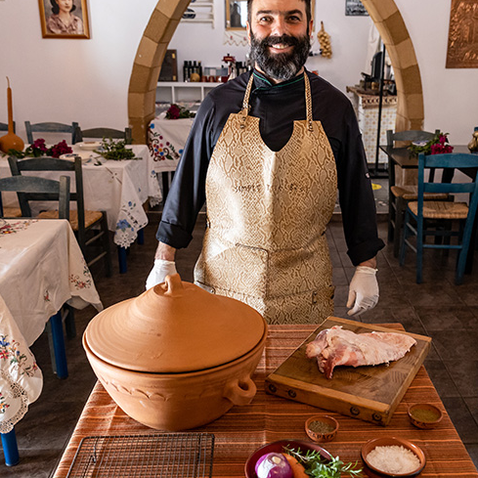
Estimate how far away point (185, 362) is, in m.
0.927
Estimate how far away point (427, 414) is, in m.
1.017
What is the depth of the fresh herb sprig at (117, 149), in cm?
399.4
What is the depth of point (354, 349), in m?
1.153
